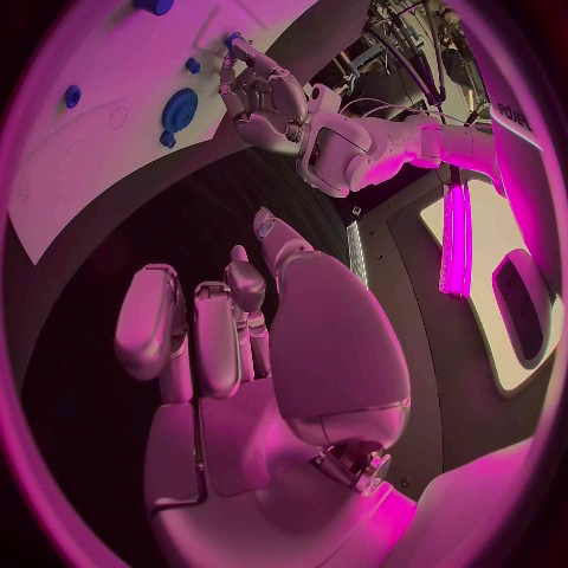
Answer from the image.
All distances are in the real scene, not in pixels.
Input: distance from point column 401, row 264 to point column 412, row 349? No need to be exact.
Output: 31 in
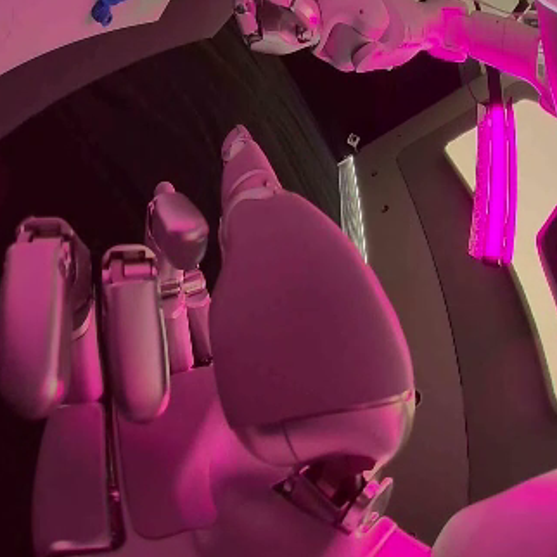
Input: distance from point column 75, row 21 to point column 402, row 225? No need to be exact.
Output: 77 in
